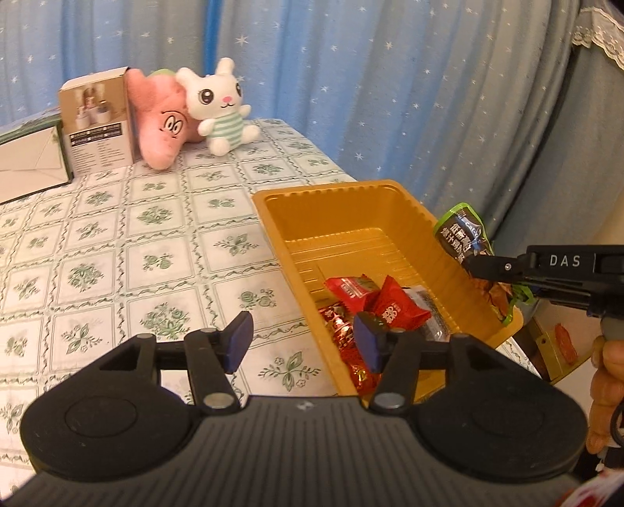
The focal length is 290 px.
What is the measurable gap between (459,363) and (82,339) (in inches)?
12.64

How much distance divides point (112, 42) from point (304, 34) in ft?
1.72

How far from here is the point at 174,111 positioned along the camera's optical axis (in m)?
0.47

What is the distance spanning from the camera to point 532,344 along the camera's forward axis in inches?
39.56

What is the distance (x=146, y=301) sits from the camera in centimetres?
27.7

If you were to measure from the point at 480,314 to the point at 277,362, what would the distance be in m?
0.23

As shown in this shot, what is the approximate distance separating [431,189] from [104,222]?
1.10 meters

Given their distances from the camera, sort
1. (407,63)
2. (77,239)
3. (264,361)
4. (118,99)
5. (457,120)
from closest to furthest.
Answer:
(264,361) → (77,239) → (118,99) → (407,63) → (457,120)

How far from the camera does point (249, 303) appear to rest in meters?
0.30

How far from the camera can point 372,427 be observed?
5.1cm

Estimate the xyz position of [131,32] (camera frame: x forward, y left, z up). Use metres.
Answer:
(0.497, 0.448, 0.555)

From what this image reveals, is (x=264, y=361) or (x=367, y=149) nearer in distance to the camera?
(x=264, y=361)

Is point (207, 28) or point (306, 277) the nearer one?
point (306, 277)

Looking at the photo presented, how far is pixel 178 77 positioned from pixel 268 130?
0.882 ft

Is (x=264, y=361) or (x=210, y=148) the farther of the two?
(x=210, y=148)

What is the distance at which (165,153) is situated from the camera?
0.44 m

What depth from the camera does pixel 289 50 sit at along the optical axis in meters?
0.65

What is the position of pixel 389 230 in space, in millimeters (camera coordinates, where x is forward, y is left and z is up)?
(410, -122, 24)

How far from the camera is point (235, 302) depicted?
0.970ft

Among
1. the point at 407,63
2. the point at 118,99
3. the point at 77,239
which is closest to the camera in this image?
the point at 77,239

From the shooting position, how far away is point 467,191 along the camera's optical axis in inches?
39.76

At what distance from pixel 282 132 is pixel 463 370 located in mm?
675

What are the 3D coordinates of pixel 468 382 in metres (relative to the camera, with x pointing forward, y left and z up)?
(0.061, -0.042, -0.035)
